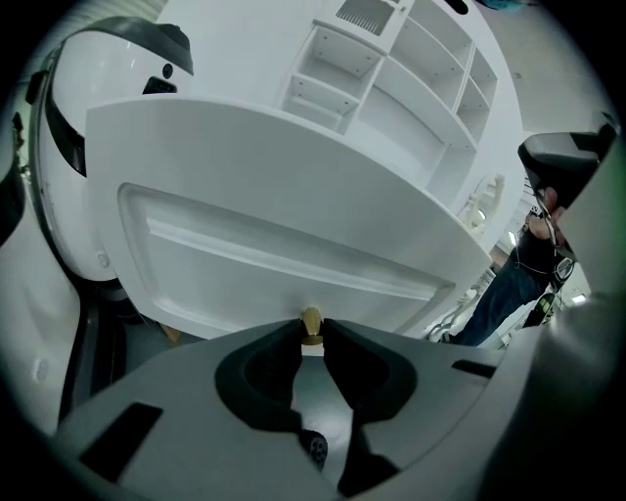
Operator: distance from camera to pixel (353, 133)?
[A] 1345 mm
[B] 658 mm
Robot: [B]
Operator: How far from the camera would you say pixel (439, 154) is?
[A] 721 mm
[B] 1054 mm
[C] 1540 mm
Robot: [A]
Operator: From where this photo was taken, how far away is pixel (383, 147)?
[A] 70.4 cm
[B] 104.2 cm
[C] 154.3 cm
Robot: [A]
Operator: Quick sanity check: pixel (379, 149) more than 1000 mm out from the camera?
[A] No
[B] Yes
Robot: [A]
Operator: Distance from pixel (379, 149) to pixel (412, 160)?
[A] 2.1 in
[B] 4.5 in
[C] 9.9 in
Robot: [C]
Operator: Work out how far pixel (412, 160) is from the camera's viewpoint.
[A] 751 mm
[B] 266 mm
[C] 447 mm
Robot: [A]
